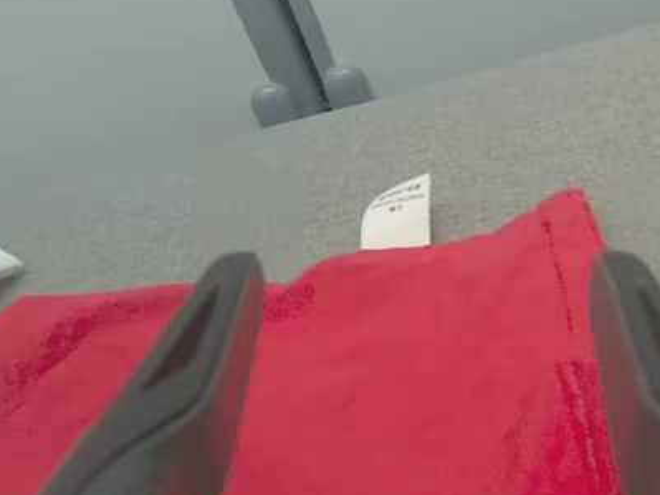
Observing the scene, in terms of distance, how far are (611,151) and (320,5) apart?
43.7 cm

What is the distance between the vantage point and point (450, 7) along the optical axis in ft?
2.231

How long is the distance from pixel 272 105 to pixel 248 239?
0.429 m

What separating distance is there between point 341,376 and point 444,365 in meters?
0.033

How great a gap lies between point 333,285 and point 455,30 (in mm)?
468

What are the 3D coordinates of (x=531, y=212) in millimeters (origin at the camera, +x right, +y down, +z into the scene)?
(70, -12, 279)

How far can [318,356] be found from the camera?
0.268 metres

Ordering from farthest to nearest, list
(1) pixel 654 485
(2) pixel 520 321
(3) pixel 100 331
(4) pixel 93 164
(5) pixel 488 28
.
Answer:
1. (4) pixel 93 164
2. (5) pixel 488 28
3. (3) pixel 100 331
4. (2) pixel 520 321
5. (1) pixel 654 485

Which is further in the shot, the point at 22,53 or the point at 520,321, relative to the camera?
the point at 22,53

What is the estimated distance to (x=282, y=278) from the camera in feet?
1.020

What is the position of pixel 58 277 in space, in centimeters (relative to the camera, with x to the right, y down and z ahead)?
(-11.8, 1.2, 36.9)

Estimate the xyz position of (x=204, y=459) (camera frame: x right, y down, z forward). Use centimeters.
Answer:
(-1.3, 2.1, 8.5)

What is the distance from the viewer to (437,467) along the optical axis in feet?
0.712

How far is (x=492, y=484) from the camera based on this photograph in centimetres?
20.6

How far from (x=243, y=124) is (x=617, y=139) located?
50.3 cm

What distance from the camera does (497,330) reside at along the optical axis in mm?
247

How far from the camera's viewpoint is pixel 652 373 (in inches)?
3.36

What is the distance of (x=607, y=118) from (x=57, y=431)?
0.238 meters

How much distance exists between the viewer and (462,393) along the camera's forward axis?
9.25 inches

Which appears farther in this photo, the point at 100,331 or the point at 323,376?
the point at 100,331

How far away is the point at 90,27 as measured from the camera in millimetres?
720

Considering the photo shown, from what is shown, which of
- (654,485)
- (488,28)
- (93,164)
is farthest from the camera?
(93,164)

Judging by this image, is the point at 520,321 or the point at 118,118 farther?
the point at 118,118
